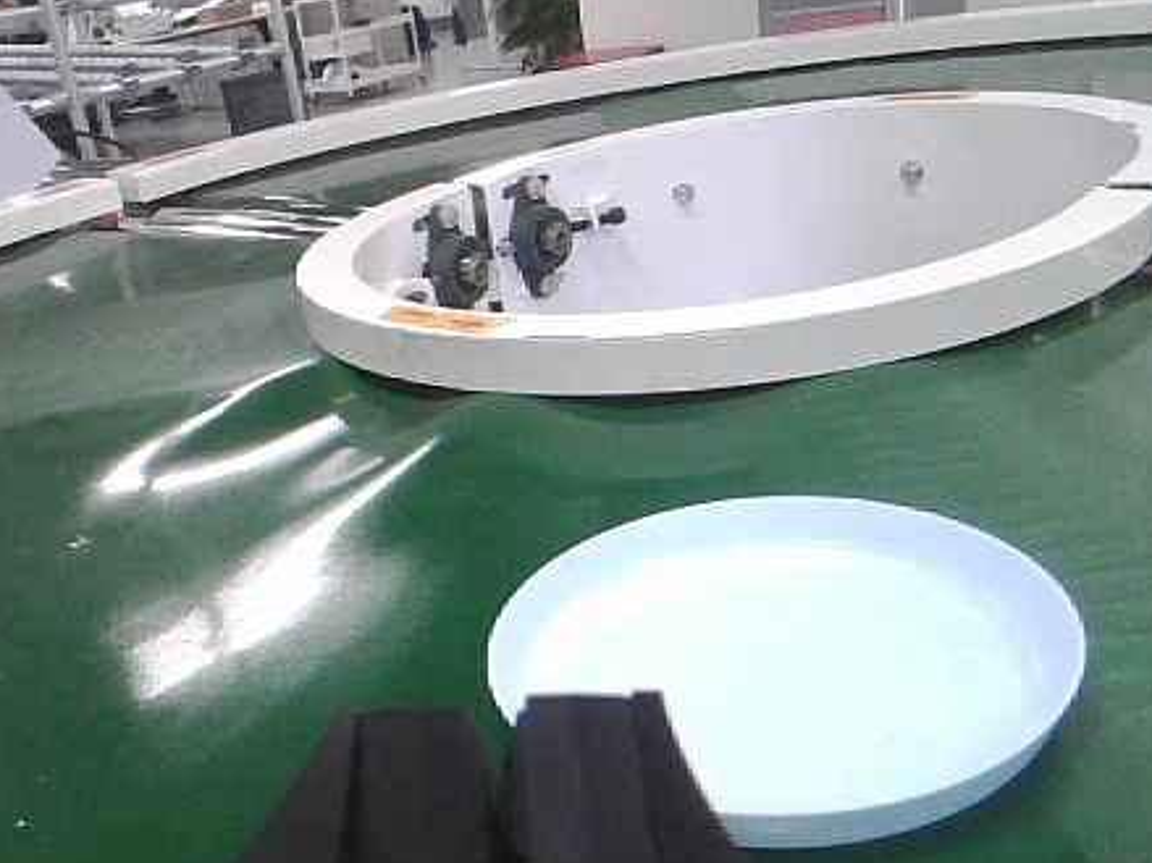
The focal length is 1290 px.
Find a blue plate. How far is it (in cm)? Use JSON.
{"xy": [788, 657], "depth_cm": 42.9}
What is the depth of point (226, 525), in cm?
60.4
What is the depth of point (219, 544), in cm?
58.6
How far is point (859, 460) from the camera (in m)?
0.561
